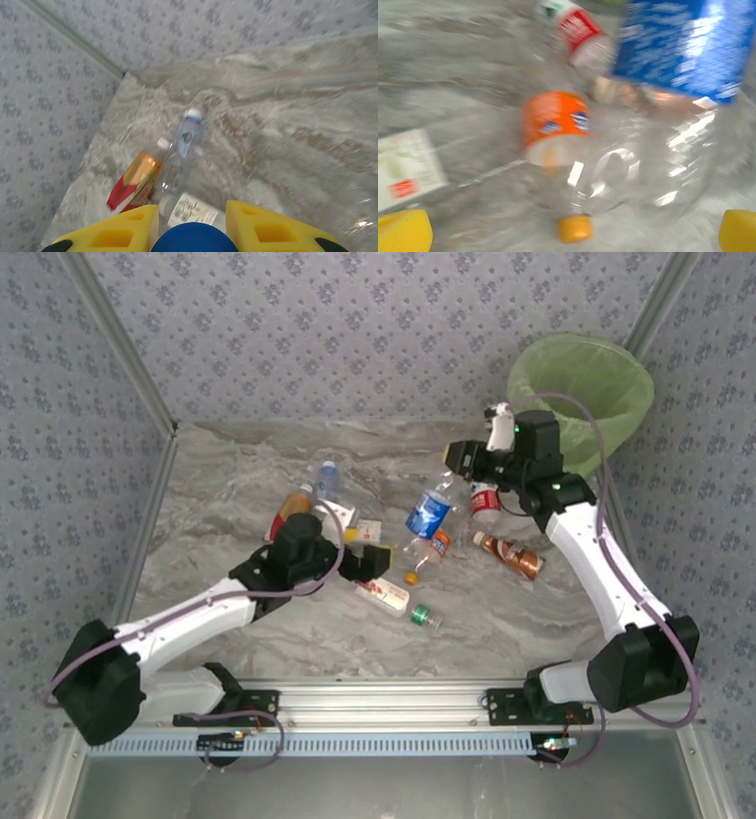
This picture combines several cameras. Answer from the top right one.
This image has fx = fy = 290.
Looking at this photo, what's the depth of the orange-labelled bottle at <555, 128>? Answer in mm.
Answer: About 262mm.
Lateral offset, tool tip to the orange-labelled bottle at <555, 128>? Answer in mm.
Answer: Left 16mm.
